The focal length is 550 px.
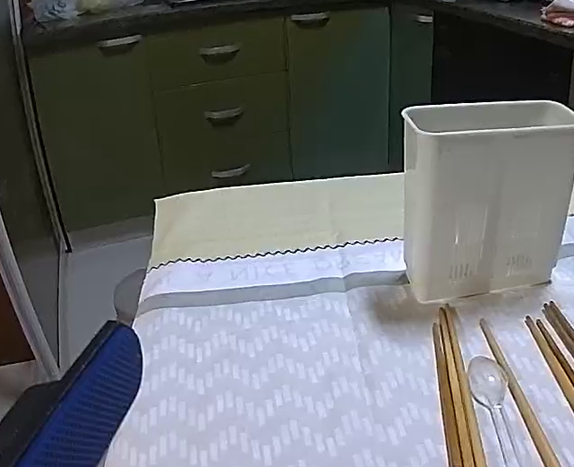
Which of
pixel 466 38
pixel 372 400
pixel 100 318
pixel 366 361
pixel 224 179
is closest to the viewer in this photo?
pixel 372 400

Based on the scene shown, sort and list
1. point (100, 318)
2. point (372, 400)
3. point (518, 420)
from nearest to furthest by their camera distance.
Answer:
point (518, 420)
point (372, 400)
point (100, 318)

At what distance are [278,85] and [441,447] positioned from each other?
1693mm

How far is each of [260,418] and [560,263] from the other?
0.325 m

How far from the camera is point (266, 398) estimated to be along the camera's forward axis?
392 millimetres

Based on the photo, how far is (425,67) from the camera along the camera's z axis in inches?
69.19

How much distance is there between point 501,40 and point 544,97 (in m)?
0.215

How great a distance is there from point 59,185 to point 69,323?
500 mm

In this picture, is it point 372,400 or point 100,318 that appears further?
point 100,318

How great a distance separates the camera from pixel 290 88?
6.267ft

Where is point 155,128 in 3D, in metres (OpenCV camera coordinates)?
(-0.455, -0.347, 1.827)

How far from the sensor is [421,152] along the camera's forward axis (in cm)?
39.6

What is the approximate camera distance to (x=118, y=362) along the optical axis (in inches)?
4.19

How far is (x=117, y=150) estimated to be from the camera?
1.820 metres

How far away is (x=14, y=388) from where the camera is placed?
4.514ft

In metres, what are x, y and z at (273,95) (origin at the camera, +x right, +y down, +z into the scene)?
(-0.053, -0.482, 1.901)

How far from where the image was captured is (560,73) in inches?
46.48

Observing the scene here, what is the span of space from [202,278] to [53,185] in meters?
1.501

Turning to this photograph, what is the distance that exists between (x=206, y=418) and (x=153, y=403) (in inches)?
1.70

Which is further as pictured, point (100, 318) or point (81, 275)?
point (81, 275)

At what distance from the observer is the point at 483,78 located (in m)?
1.487

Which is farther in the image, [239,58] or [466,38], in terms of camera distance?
[239,58]

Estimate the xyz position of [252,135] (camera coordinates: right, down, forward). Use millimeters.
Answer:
(-125, -347, 1958)
